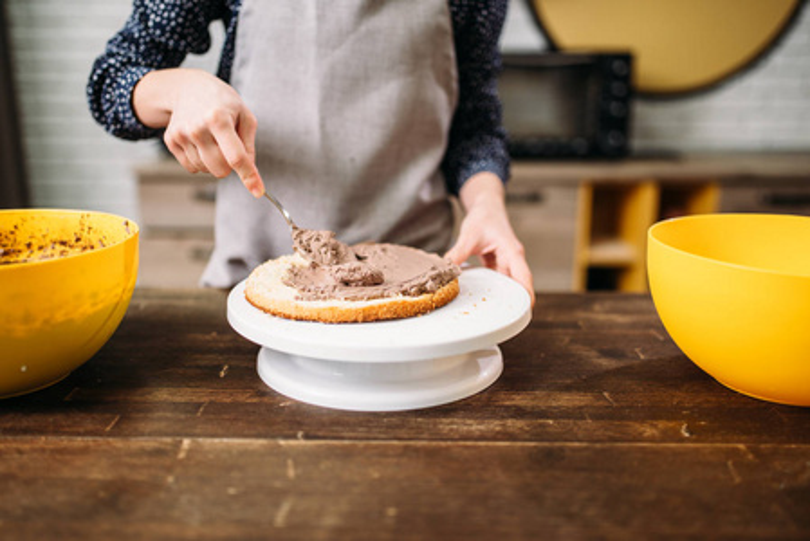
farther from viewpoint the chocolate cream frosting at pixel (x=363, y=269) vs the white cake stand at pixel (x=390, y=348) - The chocolate cream frosting.
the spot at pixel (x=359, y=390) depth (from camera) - 76.4 cm.
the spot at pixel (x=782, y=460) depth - 68.2 cm.
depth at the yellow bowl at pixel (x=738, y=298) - 72.8 cm.
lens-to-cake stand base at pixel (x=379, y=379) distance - 77.6 cm.
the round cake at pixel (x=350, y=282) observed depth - 83.6 cm.
